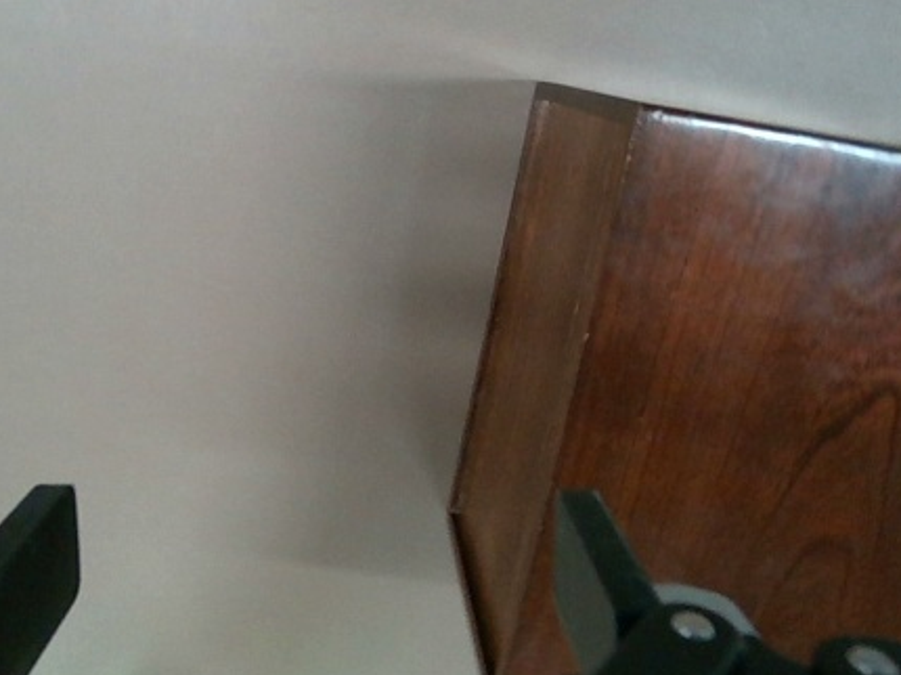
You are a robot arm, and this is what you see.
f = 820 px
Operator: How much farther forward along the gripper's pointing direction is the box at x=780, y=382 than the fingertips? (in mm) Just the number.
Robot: 238
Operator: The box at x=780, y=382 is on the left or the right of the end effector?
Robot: right
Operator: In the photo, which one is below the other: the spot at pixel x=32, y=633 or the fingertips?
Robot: the spot at pixel x=32, y=633
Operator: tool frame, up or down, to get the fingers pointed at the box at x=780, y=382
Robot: down
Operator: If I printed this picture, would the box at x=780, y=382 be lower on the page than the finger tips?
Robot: no
